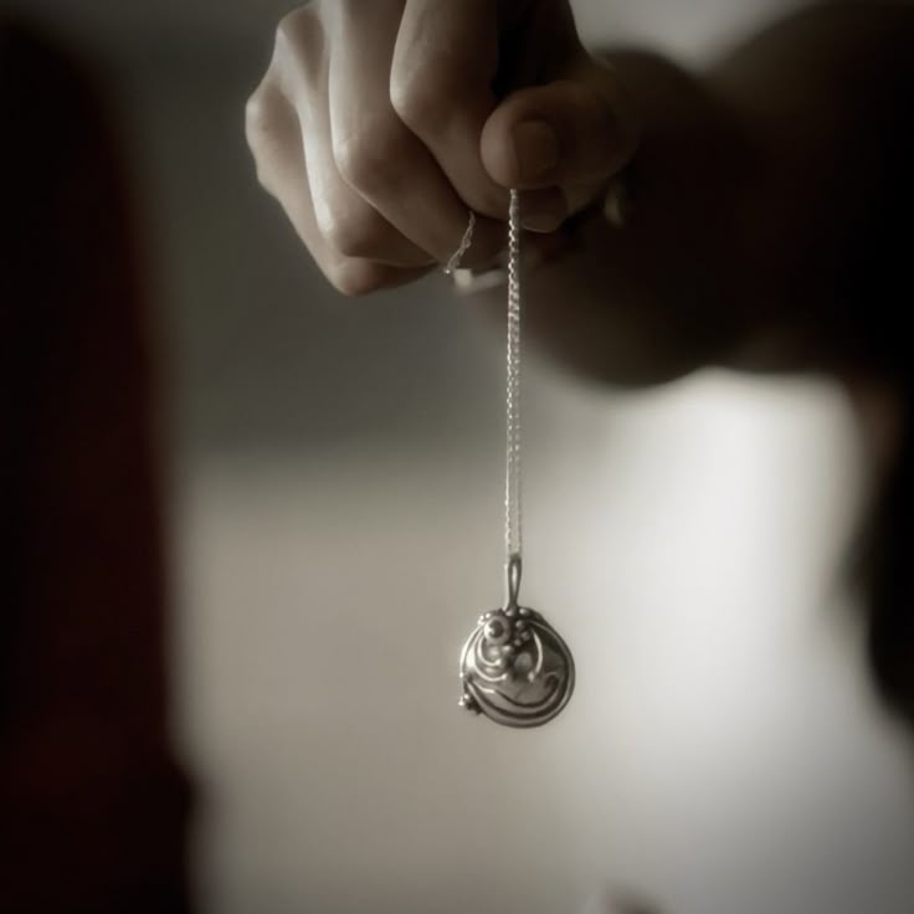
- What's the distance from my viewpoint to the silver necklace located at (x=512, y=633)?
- Approx. 13.0 inches.
